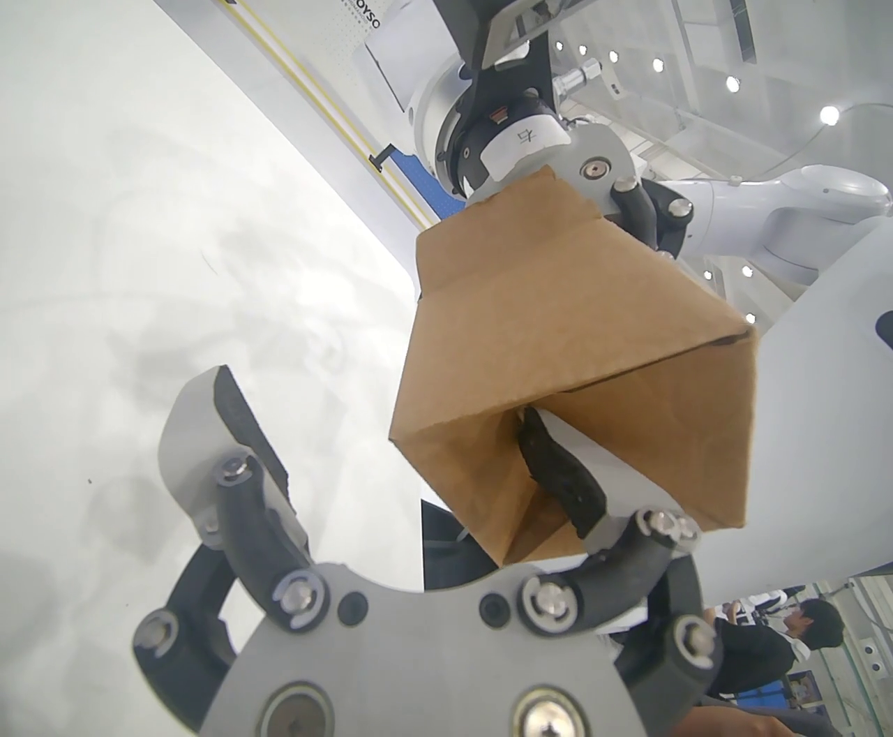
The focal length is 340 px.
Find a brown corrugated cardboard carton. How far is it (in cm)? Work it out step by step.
Pixel: (547, 308)
Endpoints: (406, 356), (754, 384)
Span in the image = √((754 − 406)² + (384 − 356)²) = 349 px
Actual span ≈ 8.1 cm
Distance from the camera = focal length × actual span / span in the image = 340 × 8.1 / 349 = 7.9 cm
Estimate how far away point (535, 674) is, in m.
0.049
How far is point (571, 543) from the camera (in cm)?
11.3
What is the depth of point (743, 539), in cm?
29.3
